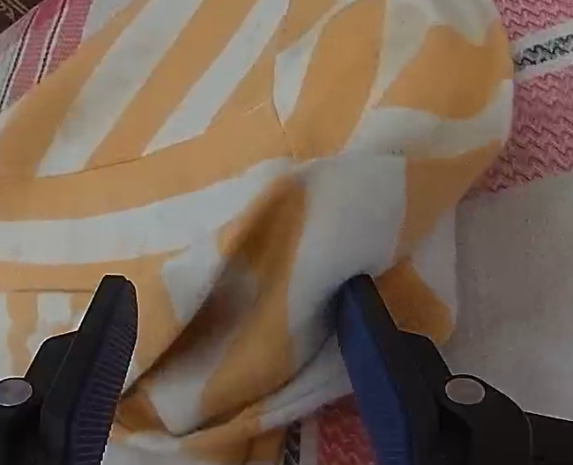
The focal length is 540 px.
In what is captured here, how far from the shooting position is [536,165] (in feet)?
0.465

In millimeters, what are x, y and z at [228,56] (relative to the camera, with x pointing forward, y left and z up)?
(207, 23, 69)

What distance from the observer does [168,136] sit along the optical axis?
210 millimetres

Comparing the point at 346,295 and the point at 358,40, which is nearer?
the point at 346,295

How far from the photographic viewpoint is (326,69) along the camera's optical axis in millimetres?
173

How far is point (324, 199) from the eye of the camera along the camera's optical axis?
128 millimetres

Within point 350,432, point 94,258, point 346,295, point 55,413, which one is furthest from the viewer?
point 94,258

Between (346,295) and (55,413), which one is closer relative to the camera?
(55,413)

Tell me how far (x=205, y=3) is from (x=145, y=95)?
4.8 cm

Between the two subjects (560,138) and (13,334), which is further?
(13,334)

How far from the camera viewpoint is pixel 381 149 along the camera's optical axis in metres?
0.143

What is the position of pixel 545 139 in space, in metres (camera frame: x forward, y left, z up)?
(0.141, -0.074, 0.024)

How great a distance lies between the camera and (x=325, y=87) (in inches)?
6.74

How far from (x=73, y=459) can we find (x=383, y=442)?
50mm

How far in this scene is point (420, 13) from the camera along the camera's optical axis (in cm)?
15.3

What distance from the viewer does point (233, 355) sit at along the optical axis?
139 mm

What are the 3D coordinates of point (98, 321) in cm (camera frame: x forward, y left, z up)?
(10.2, 3.6, -1.8)

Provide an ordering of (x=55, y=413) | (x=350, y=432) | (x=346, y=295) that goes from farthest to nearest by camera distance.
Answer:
(x=350, y=432) > (x=346, y=295) > (x=55, y=413)

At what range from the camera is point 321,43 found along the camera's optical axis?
0.178 metres

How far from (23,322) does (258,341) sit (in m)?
0.144

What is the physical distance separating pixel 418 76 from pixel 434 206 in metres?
0.039

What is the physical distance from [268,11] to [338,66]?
53 millimetres

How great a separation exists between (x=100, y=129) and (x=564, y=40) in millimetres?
191
